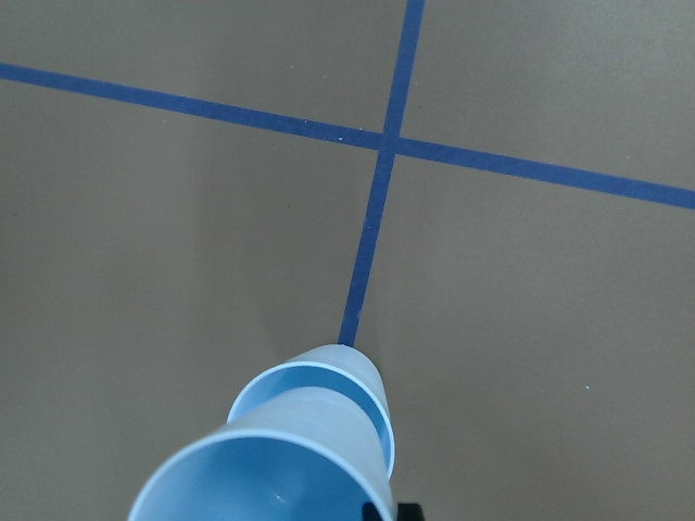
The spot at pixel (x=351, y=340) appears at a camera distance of 30 cm.
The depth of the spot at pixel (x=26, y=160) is 32 cm.
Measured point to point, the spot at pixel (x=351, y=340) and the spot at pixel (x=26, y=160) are 24 cm apart.
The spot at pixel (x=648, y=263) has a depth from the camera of 28 cm.
